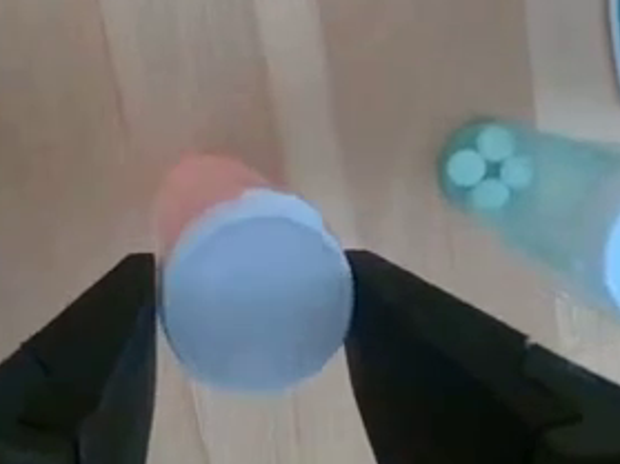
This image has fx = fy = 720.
Need depth of the pink bottle seen at (234, 285) from the camera. Reply in plain English.

Depth: 98 millimetres.

Measured from the camera, is the small teal vial seen at (603, 218) farther than the surface at (458, 105)?

Nope.

From the camera, how far is the surface at (474, 331)? Reply in plain English.

About 84 millimetres.

Find the depth of the surface at (83, 387). Reply in plain English.

It's 65 millimetres away.

i need the depth for the surface at (110, 234)
Reply in plain English.

Around 159 millimetres.

